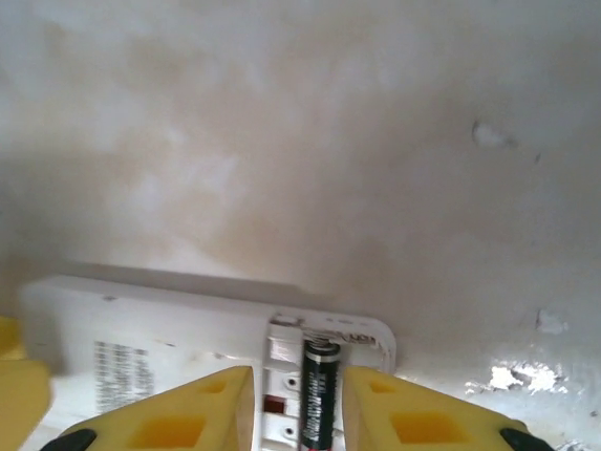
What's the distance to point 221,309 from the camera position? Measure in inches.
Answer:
5.0 in
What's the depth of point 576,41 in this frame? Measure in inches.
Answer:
4.2 in
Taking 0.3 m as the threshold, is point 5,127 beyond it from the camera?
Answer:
Nope
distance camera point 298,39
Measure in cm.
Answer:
12.3 cm
